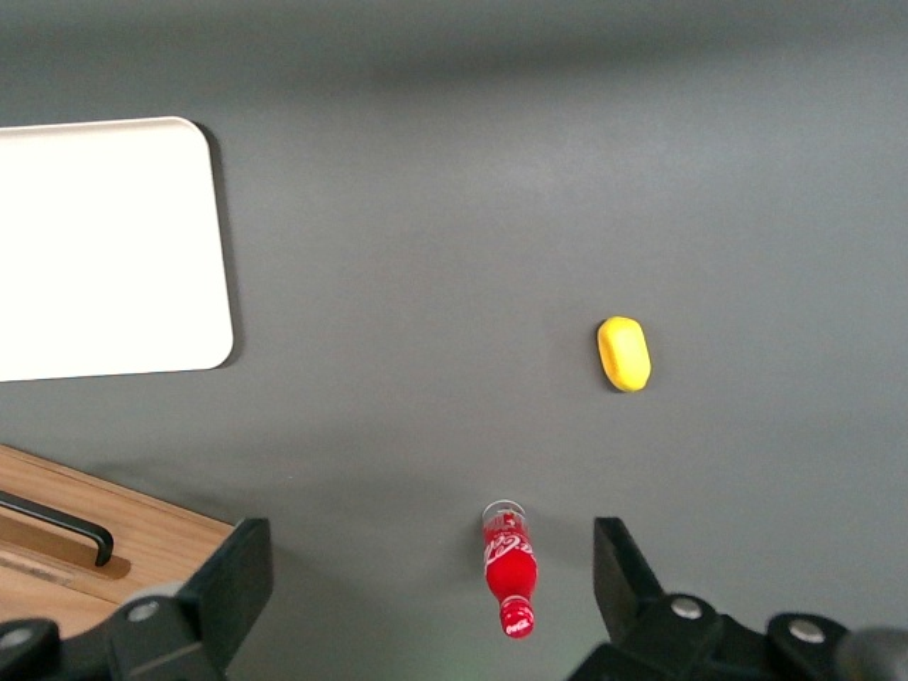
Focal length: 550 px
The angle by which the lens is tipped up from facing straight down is 8 degrees.
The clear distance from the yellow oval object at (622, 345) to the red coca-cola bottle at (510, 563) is 16.9cm.
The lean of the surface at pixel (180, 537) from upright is 4 degrees.
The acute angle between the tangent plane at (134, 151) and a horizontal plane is 0 degrees.
